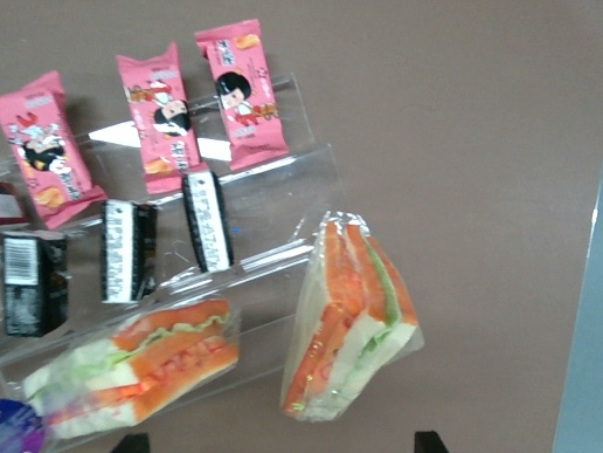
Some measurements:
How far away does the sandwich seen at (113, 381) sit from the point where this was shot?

Maybe 22.6 centimetres.

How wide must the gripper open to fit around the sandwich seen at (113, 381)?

Probably around 4.7 centimetres.

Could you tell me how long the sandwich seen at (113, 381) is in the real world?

Around 14.2 centimetres, longest side.

